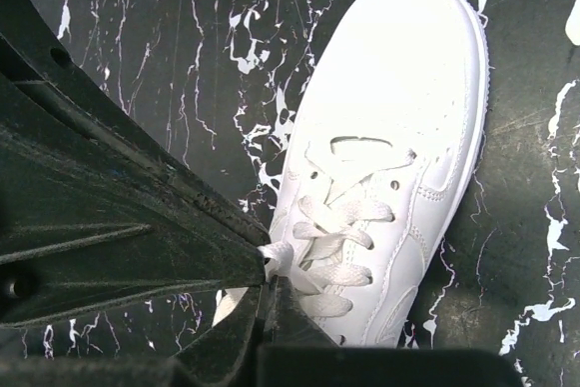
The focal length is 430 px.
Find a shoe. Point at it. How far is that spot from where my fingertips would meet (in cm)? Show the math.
Where the fingertips would meet: pixel (269, 286), depth: about 14.9 cm
Shoe: pixel (386, 135), depth: about 17.6 cm
Ahead = object depth - fingertip depth = 17.6 - 14.9 = 2.7 cm
Right of the fingertips: about 4.6 cm
Down from the fingertips: about -5.8 cm
Total distance = sqrt(ahead^2 + right^2 + down^2) = sqrt(2.7^2 + 4.6^2 + (-5.8)^2) = 7.9 cm
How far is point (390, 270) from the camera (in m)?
0.170
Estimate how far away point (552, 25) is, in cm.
20.4
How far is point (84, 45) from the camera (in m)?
0.351
